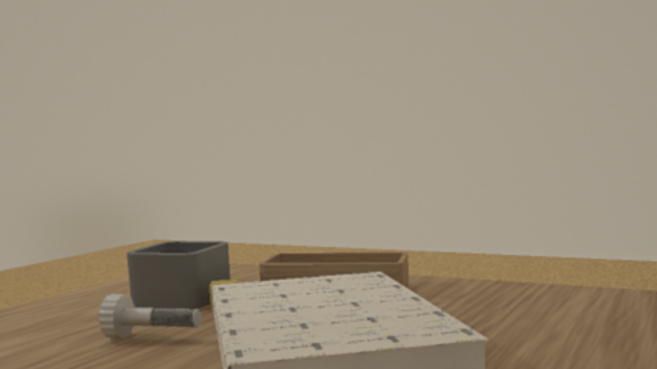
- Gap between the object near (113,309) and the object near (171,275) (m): 0.082
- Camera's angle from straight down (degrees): 87
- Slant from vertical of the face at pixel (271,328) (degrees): 90
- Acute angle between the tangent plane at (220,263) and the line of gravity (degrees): 0
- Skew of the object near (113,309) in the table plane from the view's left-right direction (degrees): 13
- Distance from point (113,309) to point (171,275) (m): 0.117
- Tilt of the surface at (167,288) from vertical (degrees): 0
